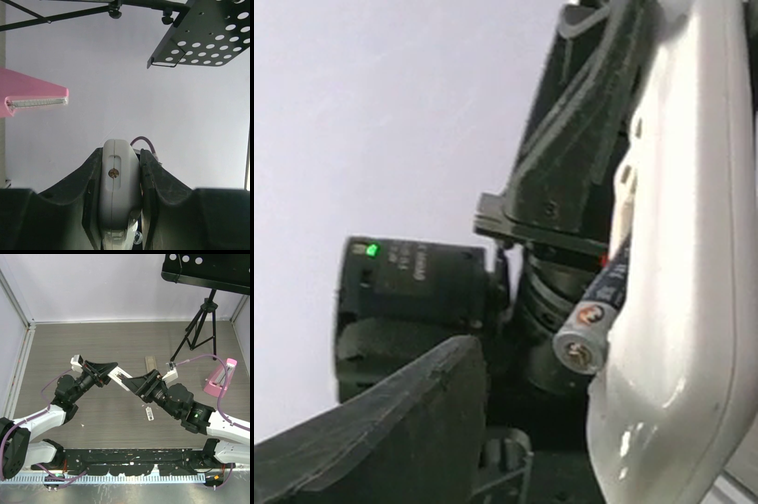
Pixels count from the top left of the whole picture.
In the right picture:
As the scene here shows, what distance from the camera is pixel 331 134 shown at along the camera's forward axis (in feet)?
2.35

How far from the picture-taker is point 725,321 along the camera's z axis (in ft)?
0.38

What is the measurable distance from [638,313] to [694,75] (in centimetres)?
5.7

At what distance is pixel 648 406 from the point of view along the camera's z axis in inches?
4.60

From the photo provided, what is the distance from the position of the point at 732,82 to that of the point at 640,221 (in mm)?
38

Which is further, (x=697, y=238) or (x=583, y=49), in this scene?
(x=583, y=49)

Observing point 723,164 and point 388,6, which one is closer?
point 723,164

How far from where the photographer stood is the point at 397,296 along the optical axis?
312mm

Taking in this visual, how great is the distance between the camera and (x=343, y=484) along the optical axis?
0.09 meters

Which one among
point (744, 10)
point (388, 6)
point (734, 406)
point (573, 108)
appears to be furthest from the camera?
point (388, 6)

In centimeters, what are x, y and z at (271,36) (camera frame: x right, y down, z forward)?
(-18.4, -17.5, 70.6)

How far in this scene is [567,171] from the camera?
0.21 meters

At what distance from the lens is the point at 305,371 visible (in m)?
0.73

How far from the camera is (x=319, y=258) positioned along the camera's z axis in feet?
2.38

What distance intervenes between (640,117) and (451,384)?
7.3 centimetres

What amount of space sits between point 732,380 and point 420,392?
1.79 inches

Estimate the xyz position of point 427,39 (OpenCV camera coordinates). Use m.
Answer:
(-0.063, -0.182, 0.720)
